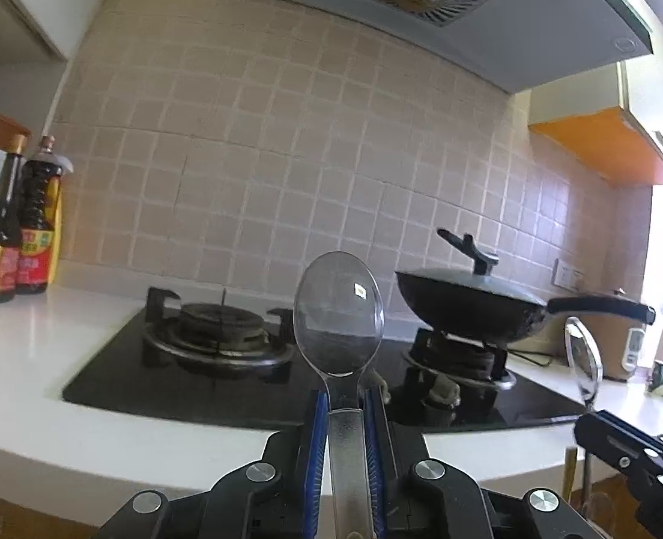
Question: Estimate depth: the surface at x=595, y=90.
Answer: The camera is 28.0 inches from the surface at x=595, y=90.

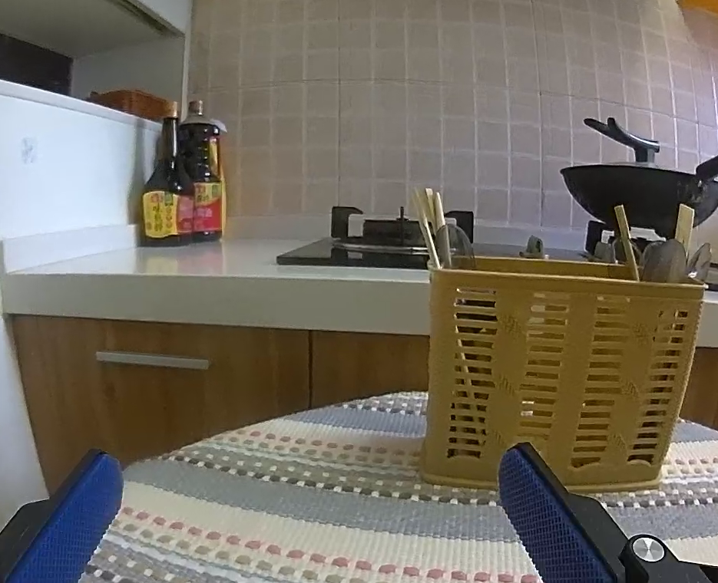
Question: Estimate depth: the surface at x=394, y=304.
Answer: The camera is 17.0 inches from the surface at x=394, y=304.

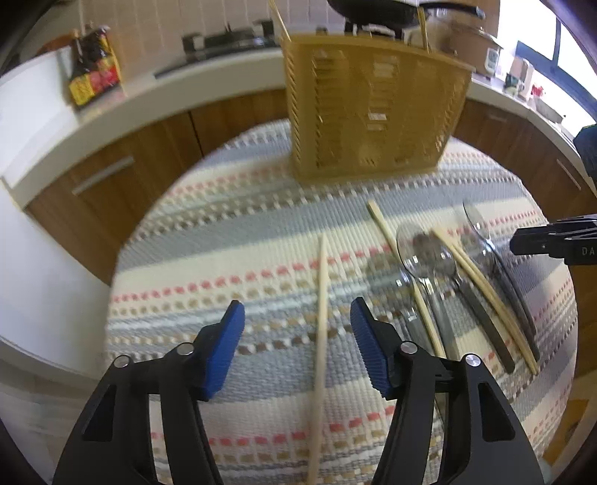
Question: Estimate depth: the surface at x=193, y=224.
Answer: The camera is 8.3 inches from the surface at x=193, y=224.

